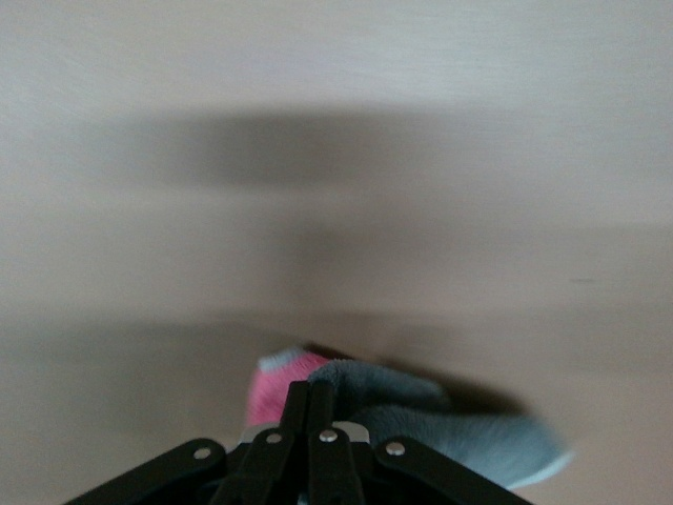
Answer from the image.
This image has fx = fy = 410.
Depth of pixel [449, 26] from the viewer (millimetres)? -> 158
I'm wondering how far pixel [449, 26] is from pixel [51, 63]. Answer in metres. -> 0.17
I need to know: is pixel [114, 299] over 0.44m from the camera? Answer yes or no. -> No.
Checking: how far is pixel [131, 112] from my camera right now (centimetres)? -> 18
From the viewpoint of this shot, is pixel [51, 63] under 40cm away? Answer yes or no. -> Yes.
